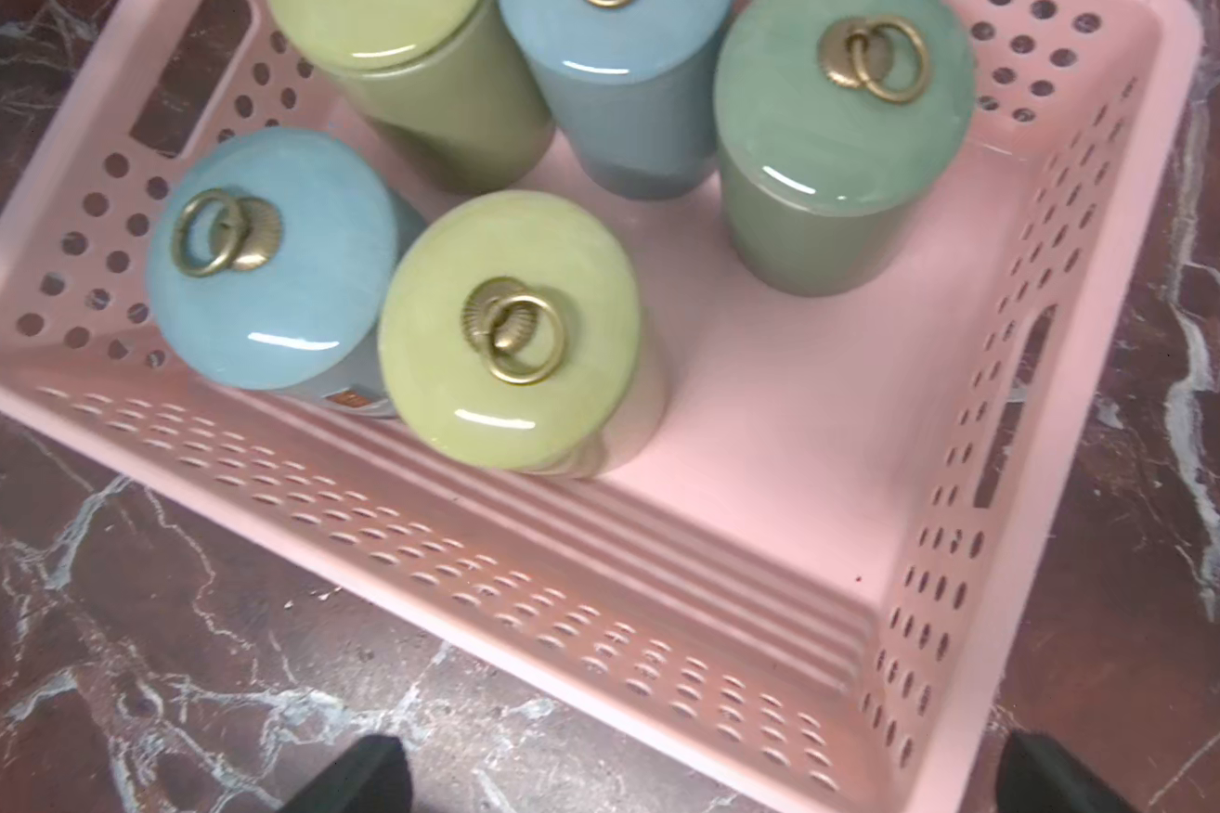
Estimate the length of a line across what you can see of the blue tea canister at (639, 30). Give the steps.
Real size: about 6.8 cm
Edges: (511, 30), (721, 30)
Apparent size = 721 - 511 = 210 px
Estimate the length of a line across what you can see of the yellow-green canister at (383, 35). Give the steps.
Real size: about 6.4 cm
Edges: (307, 58), (496, 2)
Apparent size = sqrt((496 - 307)^2 + (58 - 2)^2) = 197 px
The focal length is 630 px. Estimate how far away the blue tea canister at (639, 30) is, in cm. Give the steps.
Distance = focal length * real size / apparent size = 630 * 6.8 / 210 = 20.4 cm
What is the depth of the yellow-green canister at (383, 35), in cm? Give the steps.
Distance = focal length * real size / apparent size = 630 * 6.4 / 197 = 20.5 cm
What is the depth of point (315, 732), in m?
0.26
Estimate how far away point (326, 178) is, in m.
0.19
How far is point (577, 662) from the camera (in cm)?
18.7
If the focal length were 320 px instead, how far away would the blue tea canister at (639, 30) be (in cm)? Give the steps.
Distance = focal length * real size / apparent size = 320 * 6.8 / 210 = 10.4 cm
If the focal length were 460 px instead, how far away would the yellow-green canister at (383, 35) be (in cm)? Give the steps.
Distance = focal length * real size / apparent size = 460 * 6.4 / 197 = 14.9 cm
